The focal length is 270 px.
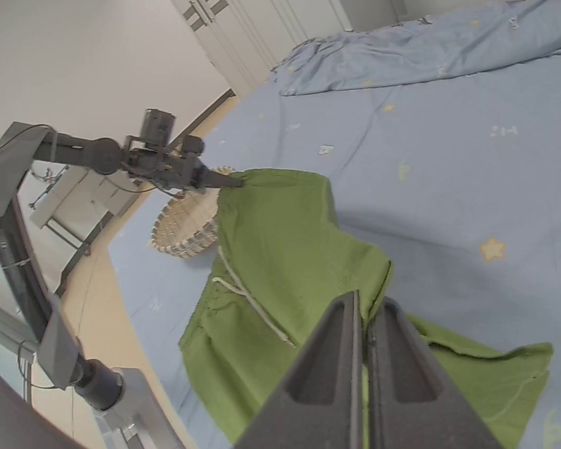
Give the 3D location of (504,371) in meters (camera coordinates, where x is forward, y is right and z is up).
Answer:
(0.202, 0.201, -0.159)

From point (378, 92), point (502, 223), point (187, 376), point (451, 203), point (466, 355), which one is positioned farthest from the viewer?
point (378, 92)

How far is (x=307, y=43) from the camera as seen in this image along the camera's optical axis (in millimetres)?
1094

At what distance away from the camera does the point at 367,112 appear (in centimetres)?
62.9

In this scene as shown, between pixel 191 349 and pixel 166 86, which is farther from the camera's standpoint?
pixel 166 86

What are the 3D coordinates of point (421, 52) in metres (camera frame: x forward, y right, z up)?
(0.575, 0.366, 0.461)

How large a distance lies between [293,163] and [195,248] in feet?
0.996

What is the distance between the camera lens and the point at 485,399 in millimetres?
196

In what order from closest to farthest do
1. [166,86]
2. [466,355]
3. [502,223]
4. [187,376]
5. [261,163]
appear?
1. [466,355]
2. [502,223]
3. [187,376]
4. [261,163]
5. [166,86]

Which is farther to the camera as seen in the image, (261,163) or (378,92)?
(261,163)

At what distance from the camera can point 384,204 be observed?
0.439 m

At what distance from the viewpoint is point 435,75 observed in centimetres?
53.8

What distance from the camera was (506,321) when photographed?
236mm

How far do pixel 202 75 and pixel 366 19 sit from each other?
111.43 inches

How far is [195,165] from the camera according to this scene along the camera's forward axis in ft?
1.547

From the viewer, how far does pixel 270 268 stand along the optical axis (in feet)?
1.183

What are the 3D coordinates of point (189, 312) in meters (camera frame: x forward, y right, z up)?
(0.583, -0.192, -0.182)

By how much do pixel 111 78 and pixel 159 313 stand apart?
3415mm

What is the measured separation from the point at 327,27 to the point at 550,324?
1.526 metres

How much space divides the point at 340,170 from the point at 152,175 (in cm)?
35.8

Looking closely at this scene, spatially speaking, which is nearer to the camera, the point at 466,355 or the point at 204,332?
the point at 466,355

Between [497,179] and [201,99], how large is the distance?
3.885 m

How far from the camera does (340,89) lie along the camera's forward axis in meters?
0.796
